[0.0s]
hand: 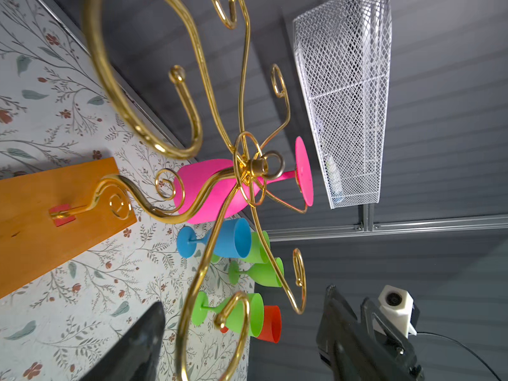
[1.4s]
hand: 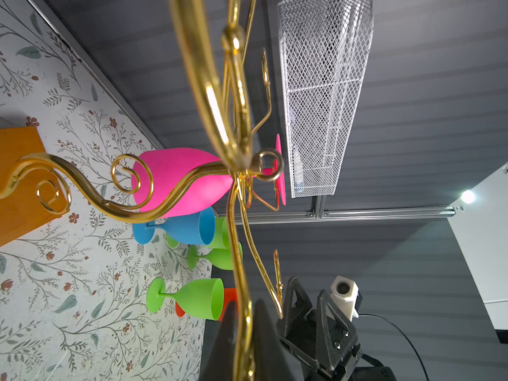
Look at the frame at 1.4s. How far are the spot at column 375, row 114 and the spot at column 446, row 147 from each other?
9.9 in.
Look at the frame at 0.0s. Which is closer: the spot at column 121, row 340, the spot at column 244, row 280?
The spot at column 121, row 340.
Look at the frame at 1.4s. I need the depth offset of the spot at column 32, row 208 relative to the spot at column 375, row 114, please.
-9.3 in.
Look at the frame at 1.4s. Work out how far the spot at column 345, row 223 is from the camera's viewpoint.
36.8 in.
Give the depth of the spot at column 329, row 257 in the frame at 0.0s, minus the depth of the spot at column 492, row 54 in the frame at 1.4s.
20.1 in.
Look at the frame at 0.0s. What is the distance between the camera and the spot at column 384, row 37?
9.8 in.
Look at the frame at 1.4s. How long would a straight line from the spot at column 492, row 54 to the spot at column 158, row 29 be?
22.7 in.
